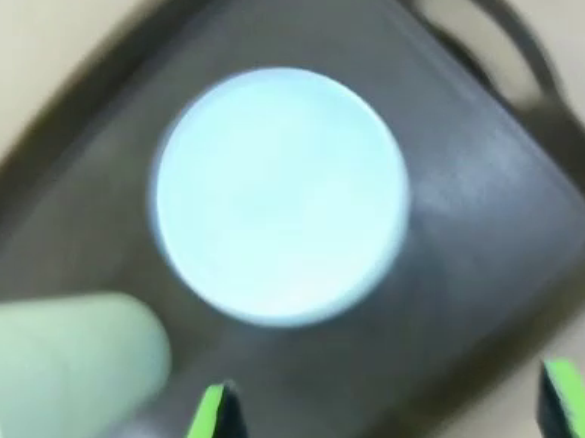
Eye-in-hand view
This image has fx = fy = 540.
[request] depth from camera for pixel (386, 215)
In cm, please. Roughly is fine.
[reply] 23 cm.
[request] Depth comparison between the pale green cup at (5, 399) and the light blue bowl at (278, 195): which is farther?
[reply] The light blue bowl.
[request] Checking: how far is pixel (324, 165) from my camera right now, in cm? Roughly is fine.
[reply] 24 cm.
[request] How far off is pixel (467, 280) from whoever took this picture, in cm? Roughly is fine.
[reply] 27 cm.
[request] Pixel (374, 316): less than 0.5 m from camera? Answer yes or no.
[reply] Yes.
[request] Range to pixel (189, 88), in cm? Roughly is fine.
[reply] 30 cm.
